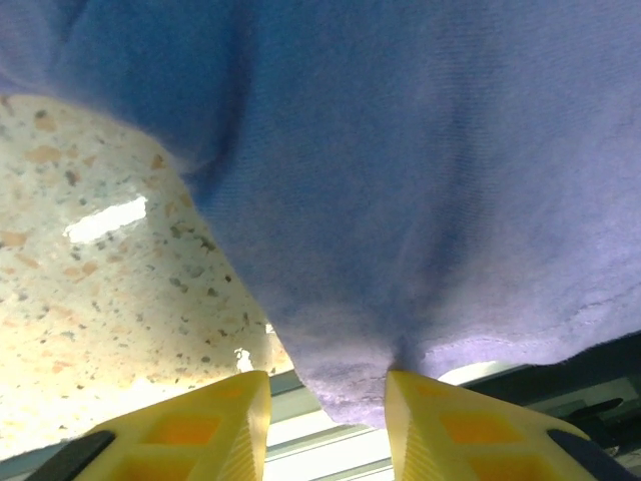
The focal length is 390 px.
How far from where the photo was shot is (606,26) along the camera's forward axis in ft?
0.196

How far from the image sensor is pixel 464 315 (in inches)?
3.51

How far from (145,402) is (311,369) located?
0.046 m

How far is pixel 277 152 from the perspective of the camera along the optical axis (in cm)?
6.2

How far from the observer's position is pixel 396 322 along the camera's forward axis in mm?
86

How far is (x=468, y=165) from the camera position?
0.069 meters

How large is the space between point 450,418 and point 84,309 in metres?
0.074

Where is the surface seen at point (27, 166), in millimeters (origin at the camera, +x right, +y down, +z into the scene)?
(-47, -12, 62)

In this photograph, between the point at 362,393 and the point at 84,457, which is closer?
the point at 84,457

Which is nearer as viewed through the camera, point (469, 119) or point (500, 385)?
point (469, 119)

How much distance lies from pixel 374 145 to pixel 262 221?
0.89 inches

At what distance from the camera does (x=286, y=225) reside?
6.9cm

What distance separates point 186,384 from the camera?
9.8 centimetres

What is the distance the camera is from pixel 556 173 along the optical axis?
7.2 cm

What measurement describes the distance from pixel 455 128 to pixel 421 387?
50 mm

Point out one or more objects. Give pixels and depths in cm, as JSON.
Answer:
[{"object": "sleeve", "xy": [401, 200], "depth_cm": 7.1}]

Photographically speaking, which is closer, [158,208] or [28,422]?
[158,208]

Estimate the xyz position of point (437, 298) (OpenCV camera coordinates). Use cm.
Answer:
(2.5, 1.2, 8.6)
